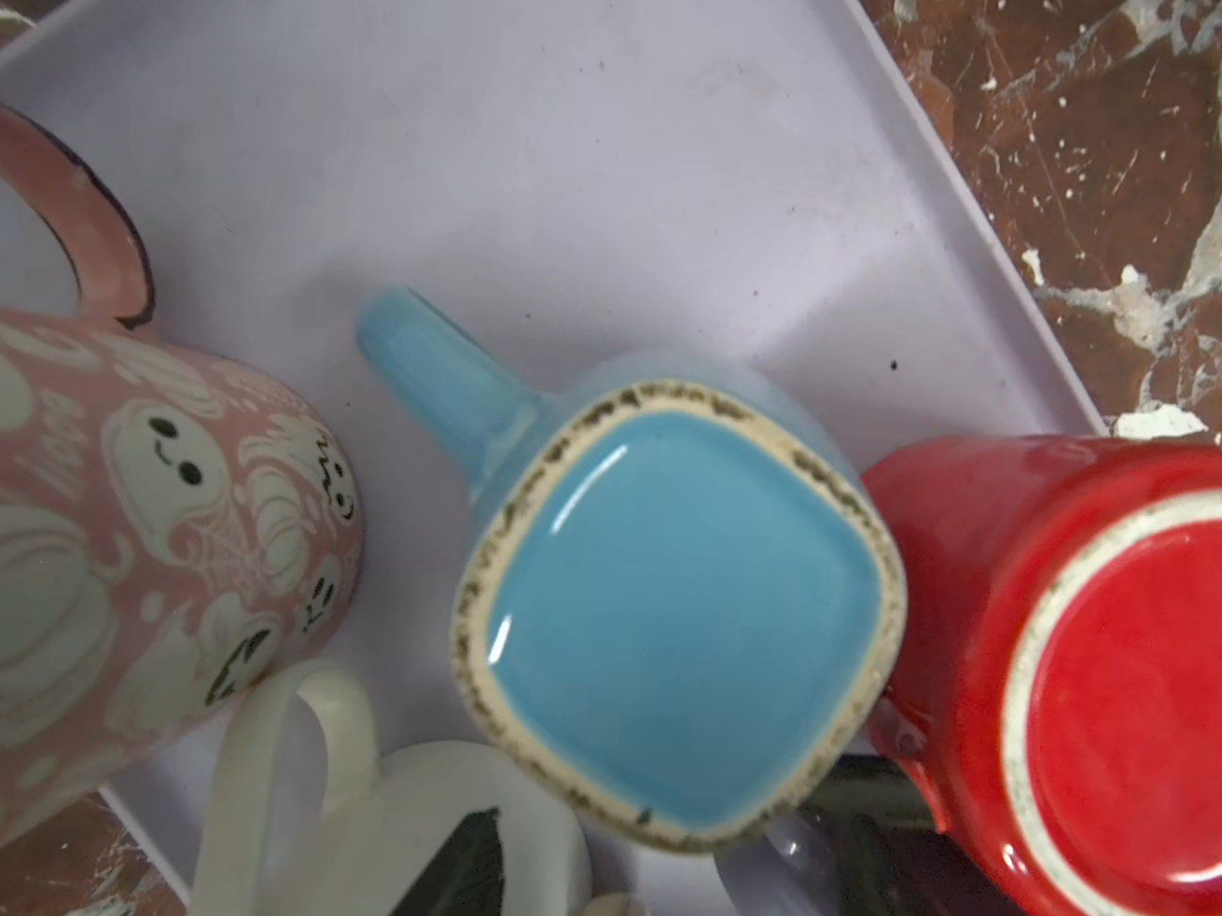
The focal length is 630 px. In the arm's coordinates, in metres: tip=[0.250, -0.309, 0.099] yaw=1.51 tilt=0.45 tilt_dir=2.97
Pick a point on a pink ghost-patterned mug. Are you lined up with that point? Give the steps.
Pink ghost-patterned mug: at (75, 524)
Going straight down, the gripper lands at: (654, 679)
Error right in the image ≈ -0.082 m
Error up in the image ≈ 0.048 m
Image right, in the arm's axes = (cos(yaw), sin(yaw)) = (cos(1.51), sin(1.51)) = (0.061, 0.998)
Image up, in the arm's axes = (-sin(yaw), cos(yaw)) = (-0.998, 0.061)
Move = error right × image right + error up × image up = -0.082 × (0.061, 0.998) + 0.048 × (-0.998, 0.061) = (-0.053, -0.079) m
Target = tip + move = (0.250, -0.309) + (-0.053, -0.079) = (0.197, -0.388) m
Distance to move = √((-0.053)² + (-0.079)²) = 0.095 m
Lined up (within 0.02 m)? 0.095 ≥ 0.02, so no
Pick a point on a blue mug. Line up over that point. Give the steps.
Blue mug: at (677, 621)
Going straight down, the gripper lands at: (654, 679)
Error right in the image ≈ 0.000 m
Error up in the image ≈ 0.037 m
Image right, in the arm's axes = (cos(yaw), sin(yaw)) = (cos(1.51), sin(1.51)) = (0.061, 0.998)
Image up, in the arm's axes = (-sin(yaw), cos(yaw)) = (-0.998, 0.061)
Move = error right × image right + error up × image up = 0.000 × (0.061, 0.998) + 0.037 × (-0.998, 0.061) = (-0.037, 0.002) m
Target = tip + move = (0.250, -0.309) + (-0.037, 0.002) = (0.213, -0.307) m
Distance to move = √((-0.037)² + 0.002²) = 0.037 m
Lined up before moving (within 0.02 m)? 0.037 ≥ 0.02, so no
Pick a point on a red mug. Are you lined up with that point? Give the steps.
Red mug: at (1150, 711)
Going straight down, the gripper lands at: (654, 679)
Error right in the image ≈ 0.078 m
Error up in the image ≈ 0.019 m, ignoring height (the point only appears below the landing spot because of the viewpoint)
Image right, in the arm's axes = (cos(yaw), sin(yaw)) = (cos(1.51), sin(1.51)) = (0.061, 0.998)
Image up, in the arm's axes = (-sin(yaw), cos(yaw)) = (-0.998, 0.061)
Move = error right × image right + error up × image up = 0.078 × (0.061, 0.998) + 0.019 × (-0.998, 0.061) = (-0.014, 0.079) m
Target = tip + move = (0.250, -0.309) + (-0.014, 0.079) = (0.236, -0.230) m
Distance to move = √((-0.014)² + 0.079²) = 0.080 m
Lined up (within 0.02 m)? 0.080 ≥ 0.02, so no
